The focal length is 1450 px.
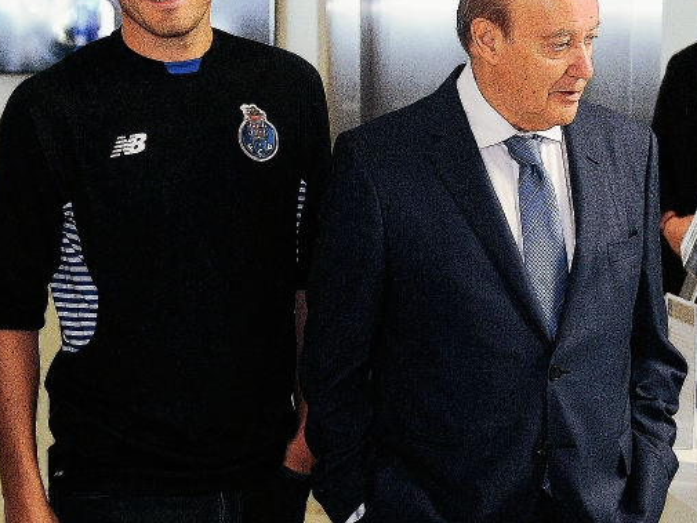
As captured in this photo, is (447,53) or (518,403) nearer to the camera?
(518,403)

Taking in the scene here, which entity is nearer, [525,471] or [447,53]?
[525,471]

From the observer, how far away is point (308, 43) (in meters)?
5.38

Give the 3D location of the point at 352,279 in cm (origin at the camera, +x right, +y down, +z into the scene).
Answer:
(1, 2, 200)

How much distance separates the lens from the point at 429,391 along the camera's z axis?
2.00 m

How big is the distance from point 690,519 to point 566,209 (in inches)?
38.0

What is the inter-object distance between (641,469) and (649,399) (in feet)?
0.36

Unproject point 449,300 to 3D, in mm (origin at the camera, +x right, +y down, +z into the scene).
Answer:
(136, 52, 1972)

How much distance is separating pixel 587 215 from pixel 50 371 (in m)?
0.86

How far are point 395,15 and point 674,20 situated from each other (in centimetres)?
104

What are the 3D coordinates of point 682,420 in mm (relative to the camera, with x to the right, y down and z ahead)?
(723, 343, 3194)

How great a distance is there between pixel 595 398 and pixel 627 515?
18 cm

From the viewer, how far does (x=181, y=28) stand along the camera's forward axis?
214 cm

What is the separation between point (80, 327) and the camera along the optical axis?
218 centimetres

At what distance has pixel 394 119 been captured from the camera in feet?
6.80

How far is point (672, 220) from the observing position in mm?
4672

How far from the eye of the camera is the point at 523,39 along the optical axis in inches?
77.3

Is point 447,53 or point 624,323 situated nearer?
point 624,323

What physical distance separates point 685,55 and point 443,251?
311 cm

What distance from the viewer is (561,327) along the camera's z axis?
1971 mm

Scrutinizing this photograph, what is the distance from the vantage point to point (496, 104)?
2.04 m
